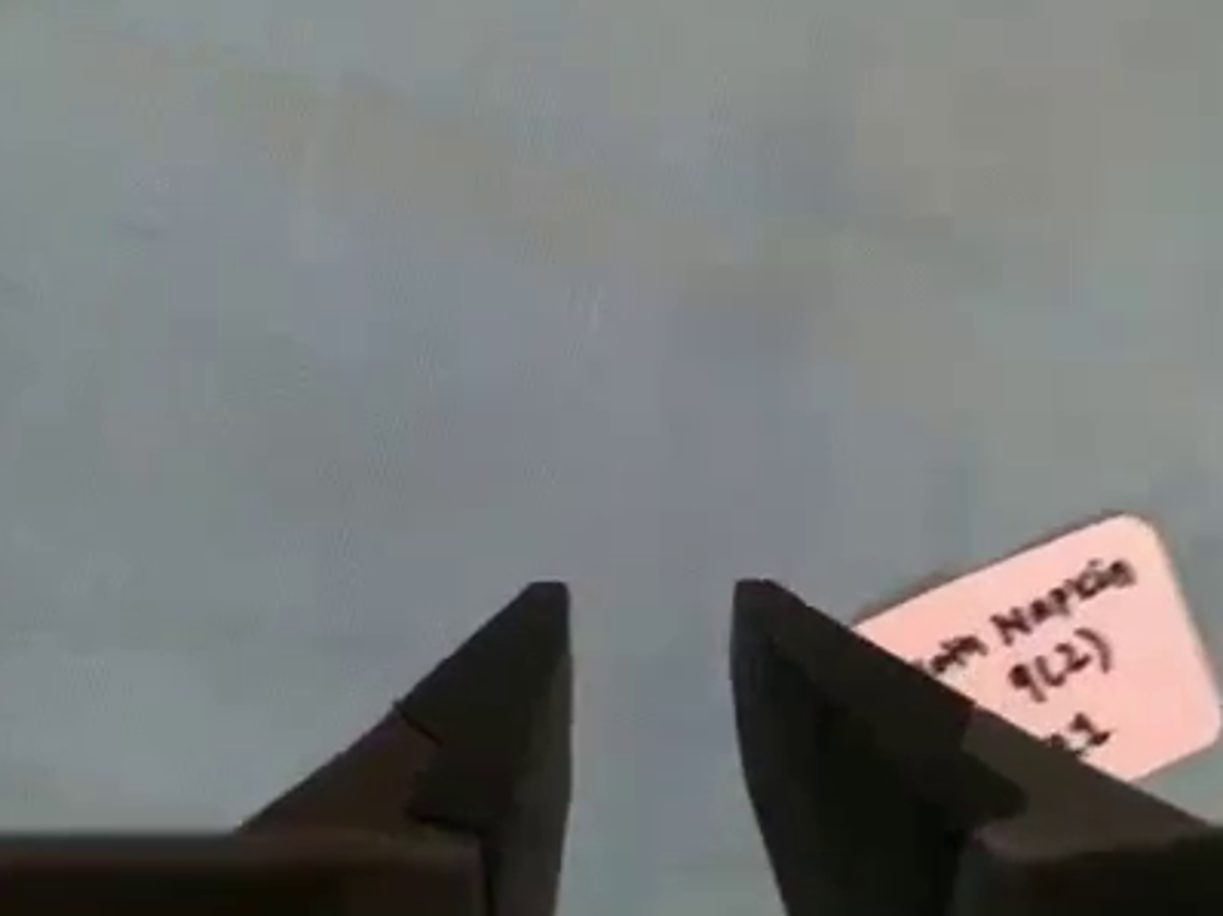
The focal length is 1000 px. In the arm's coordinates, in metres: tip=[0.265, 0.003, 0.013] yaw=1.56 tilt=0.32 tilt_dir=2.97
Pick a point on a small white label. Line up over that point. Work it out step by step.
Small white label: pixel (1046, 657)
Spot straight below the gripper: (621, 597)
Error right in the image ≈ 0.062 m
Error up in the image ≈ -0.009 m
Image right, in the arm's axes = (cos(yaw), sin(yaw)) = (cos(1.56), sin(1.56)) = (0.011, 1.000)
Image up, in the arm's axes = (-sin(yaw), cos(yaw)) = (-1.000, 0.011)
Move = error right × image right + error up × image up = 0.062 × (0.011, 1.000) + (-0.009) × (-1.000, 0.011) = (0.010, 0.062) m
Goal = tip + move = (0.265, 0.003) + (0.010, 0.062) = (0.275, 0.065) m
Distance to move = √(0.010² + 0.062²) = 0.063 m
Already lined up (within 0.02 m)? 0.063 ≥ 0.02, so no
